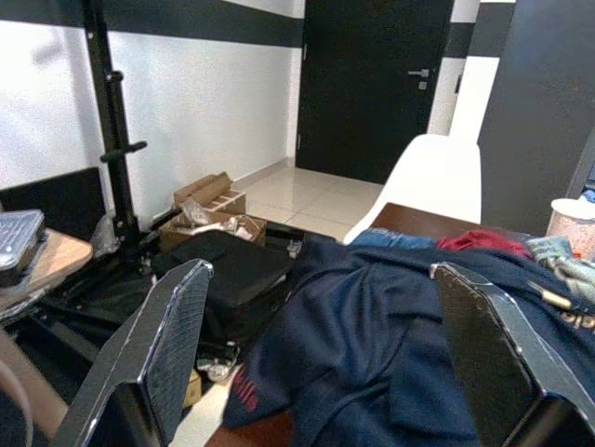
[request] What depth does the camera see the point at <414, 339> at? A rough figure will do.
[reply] 27 cm.
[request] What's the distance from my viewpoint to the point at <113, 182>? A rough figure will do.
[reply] 126 cm.
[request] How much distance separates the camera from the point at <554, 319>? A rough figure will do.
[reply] 31 cm.
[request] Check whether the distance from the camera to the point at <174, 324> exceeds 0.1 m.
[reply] Nope.
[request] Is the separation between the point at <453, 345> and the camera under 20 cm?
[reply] Yep.
